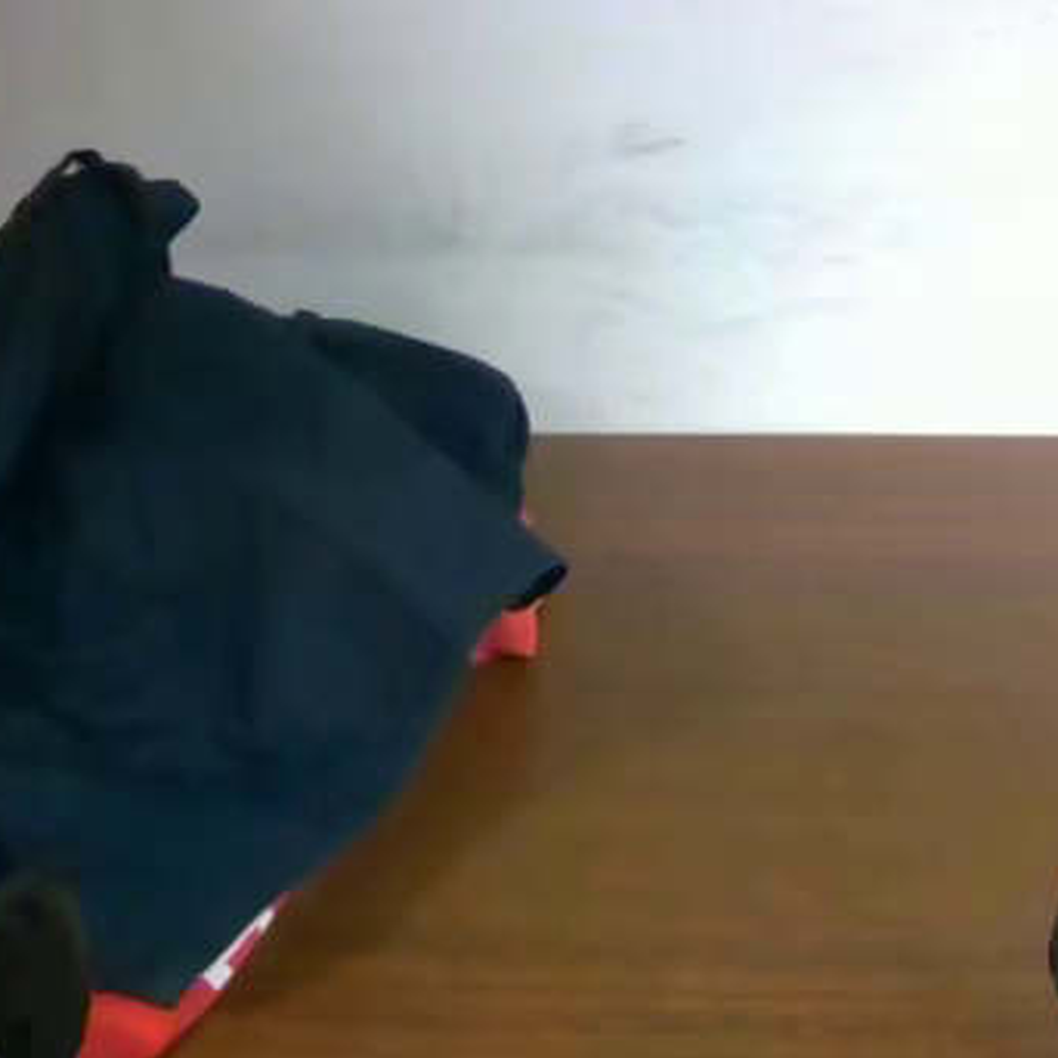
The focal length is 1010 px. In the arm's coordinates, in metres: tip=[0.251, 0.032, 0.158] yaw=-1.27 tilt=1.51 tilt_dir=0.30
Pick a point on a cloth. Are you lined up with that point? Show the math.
Cloth: at (63, 635)
Going straight down, the gripper lands: below the picture
Gap right in the picture ≈ -0.164 m
Gap up in the picture ≈ 0.196 m
Picture right, in the arm's axes = (cos(yaw), sin(yaw)) = (cos(-1.27), sin(-1.27)) = (0.296, -0.955)
Picture up, in the arm's axes = (-sin(yaw), cos(yaw)) = (0.955, 0.296)
Move = gap right * picture right + gap up * picture up = -0.164 * (0.296, -0.955) + 0.196 * (0.955, 0.296) = (0.139, 0.215) m
Target = tip + move = (0.251, 0.032) + (0.139, 0.215) = (0.390, 0.247) m
Length of the move = sqrt(0.139^2 + 0.215^2) = 0.256 m
Lined up (within 0.02 m)? 0.256 >= 0.02, so no
